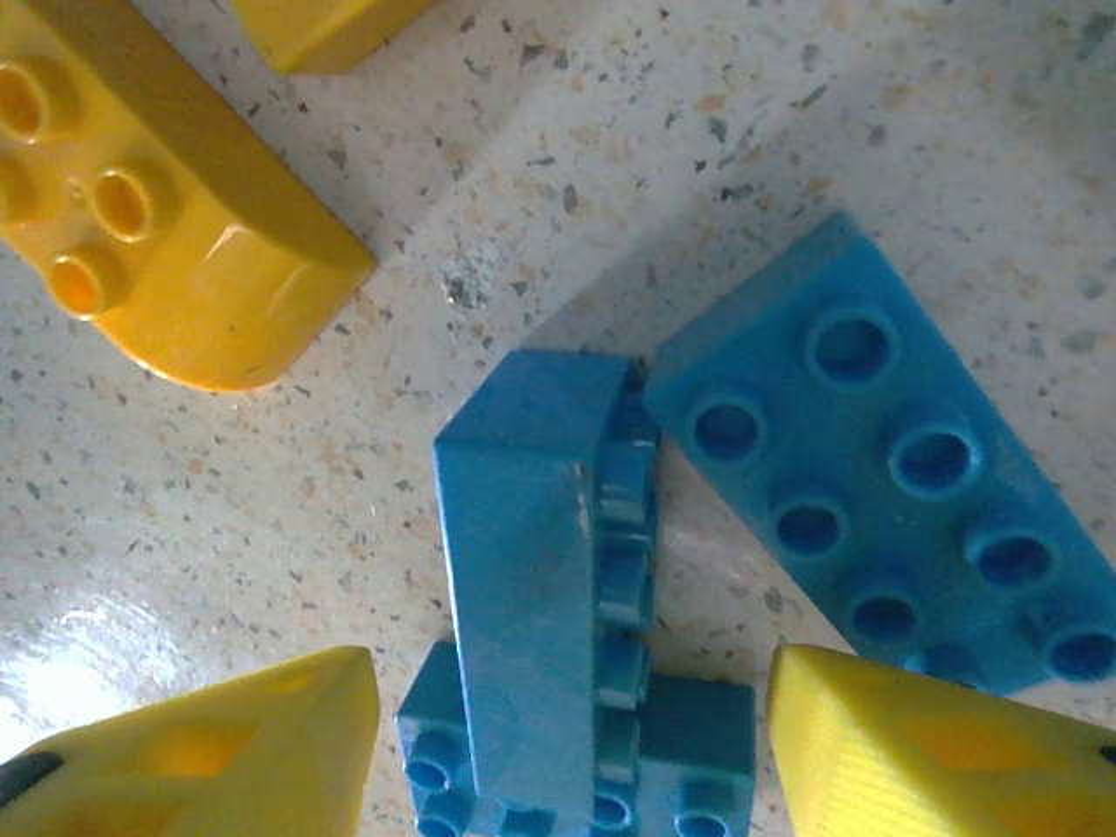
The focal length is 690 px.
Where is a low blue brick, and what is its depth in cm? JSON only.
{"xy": [576, 768], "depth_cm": 9.8}
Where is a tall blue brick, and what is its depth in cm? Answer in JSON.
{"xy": [543, 557], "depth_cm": 8.3}
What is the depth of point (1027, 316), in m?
0.087
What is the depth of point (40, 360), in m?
0.131
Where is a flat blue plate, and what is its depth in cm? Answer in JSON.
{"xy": [890, 490], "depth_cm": 8.0}
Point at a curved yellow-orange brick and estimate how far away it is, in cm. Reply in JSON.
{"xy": [159, 227], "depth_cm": 8.6}
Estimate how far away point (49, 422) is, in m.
0.138
